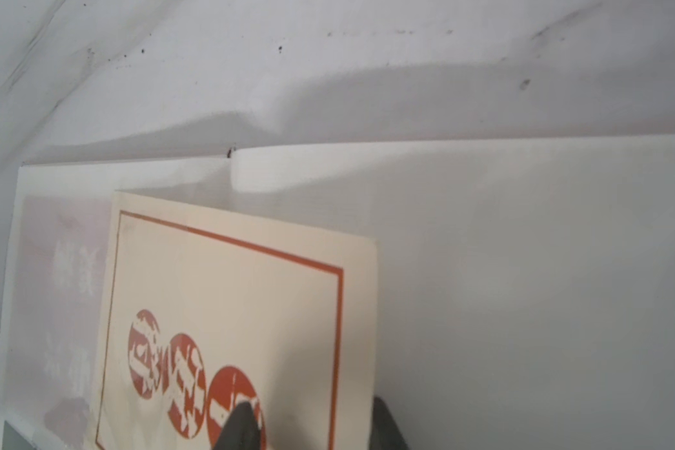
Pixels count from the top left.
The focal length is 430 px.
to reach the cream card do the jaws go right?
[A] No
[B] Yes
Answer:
[A]
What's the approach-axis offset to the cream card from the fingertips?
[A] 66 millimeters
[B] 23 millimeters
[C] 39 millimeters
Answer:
[C]
